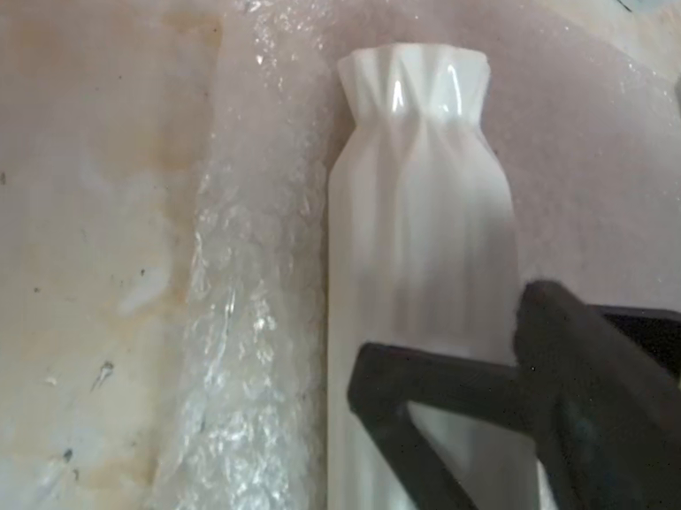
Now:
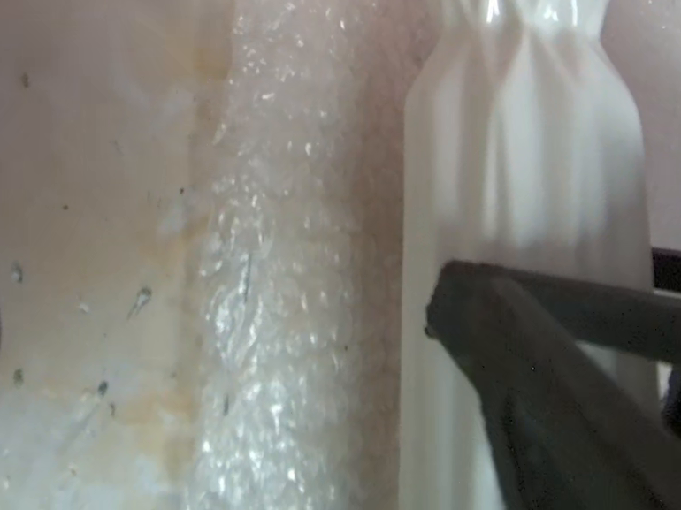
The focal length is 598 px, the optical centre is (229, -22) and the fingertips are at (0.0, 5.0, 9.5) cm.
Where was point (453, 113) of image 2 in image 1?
[369, 188]
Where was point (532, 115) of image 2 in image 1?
[428, 190]
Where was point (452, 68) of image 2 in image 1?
[366, 151]
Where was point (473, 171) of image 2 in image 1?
[385, 237]
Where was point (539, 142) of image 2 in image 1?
[434, 214]
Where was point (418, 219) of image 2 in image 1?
[340, 281]
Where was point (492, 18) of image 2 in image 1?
[397, 108]
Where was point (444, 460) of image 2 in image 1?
out of view
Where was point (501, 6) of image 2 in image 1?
[403, 99]
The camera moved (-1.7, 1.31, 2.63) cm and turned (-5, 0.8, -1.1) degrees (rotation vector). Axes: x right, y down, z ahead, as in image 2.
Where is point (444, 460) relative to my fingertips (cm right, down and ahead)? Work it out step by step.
Match in image 1: out of view, so can't triangulate
Depth by eye ≈ 13.1 cm
Right of the camera ≈ 4.7 cm
Down from the camera ≈ 10.0 cm
Offset = (right, down, depth) - fingertips = (4.7, 10.0, 13.1) - (0.0, 5.0, 9.5) = (4.7, 5.0, 3.6) cm
Between the fingers? no
